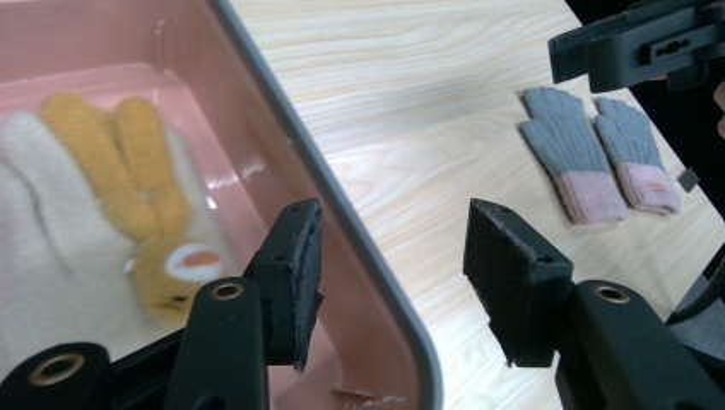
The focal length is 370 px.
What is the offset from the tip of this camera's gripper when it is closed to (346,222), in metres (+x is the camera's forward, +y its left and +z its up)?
(0.048, 0.017, 0.000)

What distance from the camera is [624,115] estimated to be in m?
0.457

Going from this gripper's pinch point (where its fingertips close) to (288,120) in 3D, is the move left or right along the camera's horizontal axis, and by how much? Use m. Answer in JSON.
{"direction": "left", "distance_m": 0.043}

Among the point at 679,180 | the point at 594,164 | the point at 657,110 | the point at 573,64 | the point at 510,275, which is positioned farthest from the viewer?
the point at 657,110

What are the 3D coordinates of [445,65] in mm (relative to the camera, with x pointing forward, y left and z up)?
(367, -82, 139)

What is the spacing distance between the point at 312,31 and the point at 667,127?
520mm

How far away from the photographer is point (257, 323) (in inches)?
2.37

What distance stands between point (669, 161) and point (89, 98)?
2.023 ft

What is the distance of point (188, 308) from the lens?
0.515 ft

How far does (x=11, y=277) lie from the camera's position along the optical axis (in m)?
0.144

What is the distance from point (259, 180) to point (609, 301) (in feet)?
0.612

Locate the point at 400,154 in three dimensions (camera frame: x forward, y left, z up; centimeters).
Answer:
(30.3, -3.1, 4.1)

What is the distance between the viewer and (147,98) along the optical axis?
9.20 inches

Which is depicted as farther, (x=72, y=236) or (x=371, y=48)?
(x=371, y=48)

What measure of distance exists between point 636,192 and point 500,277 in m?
0.407

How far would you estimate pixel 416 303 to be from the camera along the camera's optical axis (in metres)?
0.259

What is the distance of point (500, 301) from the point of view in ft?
0.273

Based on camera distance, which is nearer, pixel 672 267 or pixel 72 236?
pixel 72 236

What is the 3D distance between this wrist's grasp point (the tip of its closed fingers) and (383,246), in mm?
154

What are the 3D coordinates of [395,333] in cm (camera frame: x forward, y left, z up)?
(16.2, -1.4, -5.6)

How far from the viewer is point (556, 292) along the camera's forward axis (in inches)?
2.79

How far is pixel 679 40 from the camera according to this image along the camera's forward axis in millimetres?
156

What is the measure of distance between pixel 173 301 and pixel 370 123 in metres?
0.201

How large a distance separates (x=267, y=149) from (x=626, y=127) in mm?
451

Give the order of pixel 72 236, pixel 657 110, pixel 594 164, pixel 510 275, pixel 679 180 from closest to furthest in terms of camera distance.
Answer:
pixel 510 275 → pixel 72 236 → pixel 594 164 → pixel 679 180 → pixel 657 110

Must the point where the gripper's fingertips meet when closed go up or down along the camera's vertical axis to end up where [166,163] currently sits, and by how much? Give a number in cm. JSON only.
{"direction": "up", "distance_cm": 3.0}

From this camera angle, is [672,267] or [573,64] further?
[672,267]
